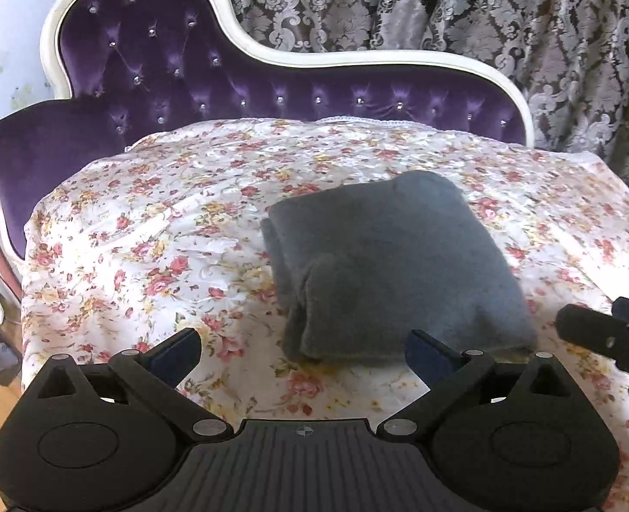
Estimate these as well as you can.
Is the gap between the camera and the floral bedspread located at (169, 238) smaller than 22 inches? yes
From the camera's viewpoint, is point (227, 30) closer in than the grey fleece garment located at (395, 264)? no
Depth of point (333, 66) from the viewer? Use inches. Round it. 26 inches
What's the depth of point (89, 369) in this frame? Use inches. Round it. 3 inches
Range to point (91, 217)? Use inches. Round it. 14 inches
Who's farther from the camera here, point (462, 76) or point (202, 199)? point (462, 76)
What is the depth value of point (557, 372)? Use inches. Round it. 3 inches
